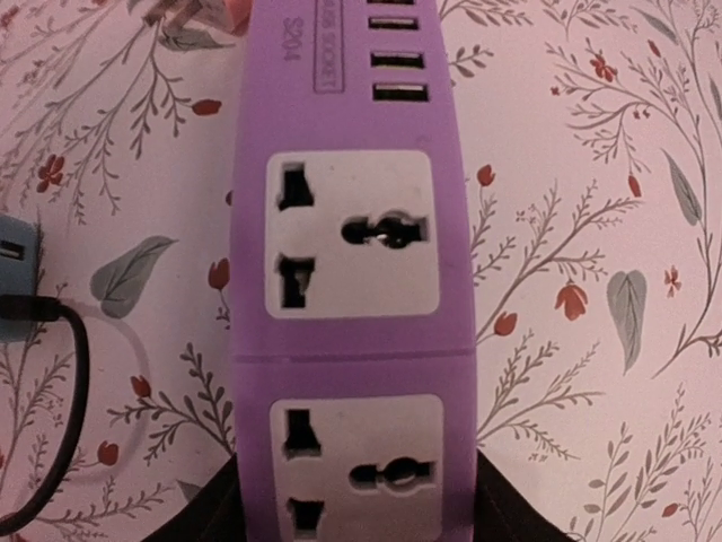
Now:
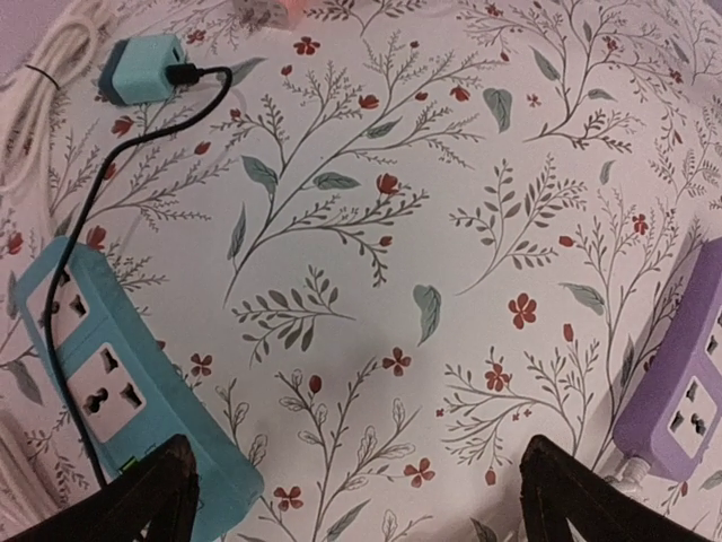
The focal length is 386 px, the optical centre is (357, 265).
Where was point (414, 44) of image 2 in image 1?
[484, 177]
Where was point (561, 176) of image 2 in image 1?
[686, 419]
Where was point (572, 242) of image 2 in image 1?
[676, 507]
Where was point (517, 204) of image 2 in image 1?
[625, 491]
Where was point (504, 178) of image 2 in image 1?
[617, 458]
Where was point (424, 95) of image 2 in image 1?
[510, 321]
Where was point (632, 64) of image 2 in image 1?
out of view
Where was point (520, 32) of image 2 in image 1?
[646, 118]
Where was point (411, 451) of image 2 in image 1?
out of view
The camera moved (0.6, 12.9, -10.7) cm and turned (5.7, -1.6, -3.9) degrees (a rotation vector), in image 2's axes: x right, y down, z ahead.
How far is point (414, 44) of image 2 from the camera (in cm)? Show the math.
Match in image 1: (484, 177)
Lens distortion: too large to triangulate
Depth by eye ≈ 21.8 cm
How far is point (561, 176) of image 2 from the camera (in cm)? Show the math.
Match in image 1: (686, 419)
Lens distortion: too large to triangulate
Depth by eye ≈ 19.8 cm
